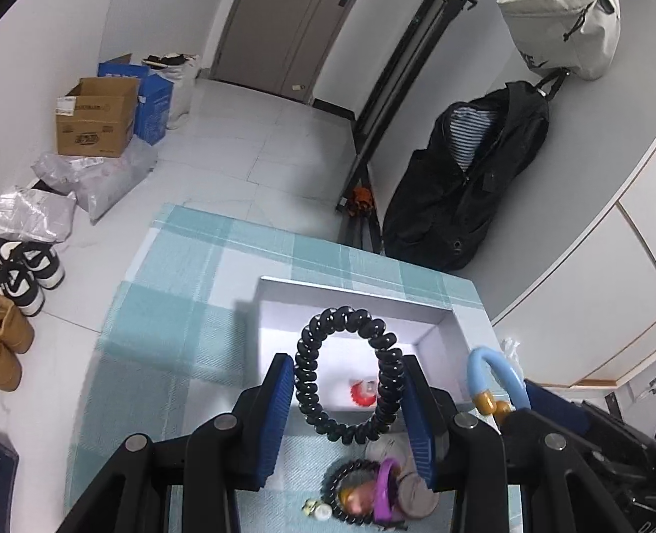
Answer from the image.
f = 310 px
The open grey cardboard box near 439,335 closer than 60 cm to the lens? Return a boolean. true
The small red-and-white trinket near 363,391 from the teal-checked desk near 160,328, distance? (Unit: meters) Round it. approx 0.17 m
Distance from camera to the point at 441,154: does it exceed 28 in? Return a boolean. false
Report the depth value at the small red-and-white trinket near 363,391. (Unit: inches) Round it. It's about 9 in away.
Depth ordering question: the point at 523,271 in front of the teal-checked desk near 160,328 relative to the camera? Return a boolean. false
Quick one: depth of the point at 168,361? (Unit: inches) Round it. The camera is 8 in from the point at 168,361.
